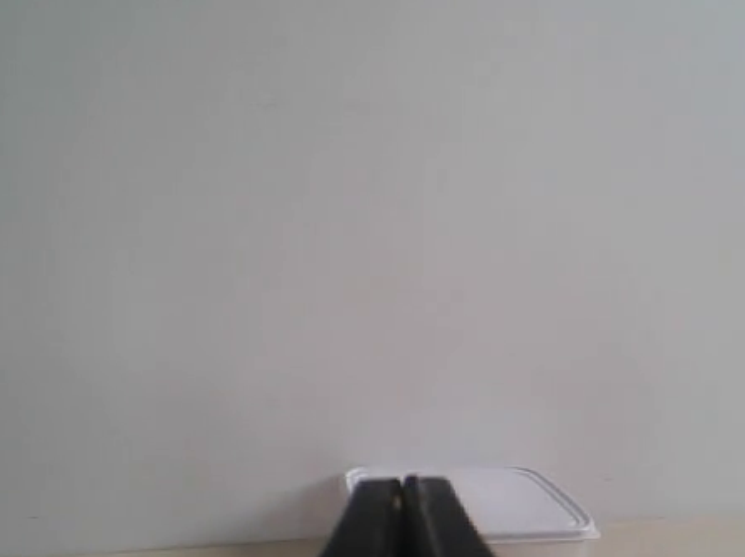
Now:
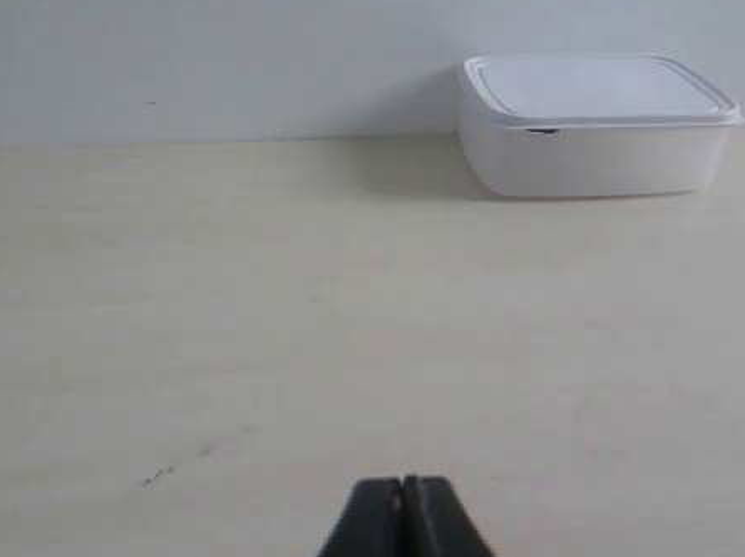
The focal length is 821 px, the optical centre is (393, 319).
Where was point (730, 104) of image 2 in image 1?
[586, 519]
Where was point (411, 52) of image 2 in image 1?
[294, 465]
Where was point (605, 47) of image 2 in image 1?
[472, 459]
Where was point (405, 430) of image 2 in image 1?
out of view
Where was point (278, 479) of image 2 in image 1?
out of view
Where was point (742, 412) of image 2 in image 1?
out of view
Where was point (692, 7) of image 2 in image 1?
[544, 426]
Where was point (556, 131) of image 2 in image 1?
hidden
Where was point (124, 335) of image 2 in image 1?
out of view
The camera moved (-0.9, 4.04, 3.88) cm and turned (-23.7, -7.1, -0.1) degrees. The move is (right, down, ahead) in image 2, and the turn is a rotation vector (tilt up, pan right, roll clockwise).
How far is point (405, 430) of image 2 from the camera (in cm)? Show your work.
Same point in image 1: out of view, so can't triangulate
Depth ≈ 38.8 cm
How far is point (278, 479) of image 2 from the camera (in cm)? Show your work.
Same point in image 1: out of view, so can't triangulate
Depth ≈ 36.0 cm
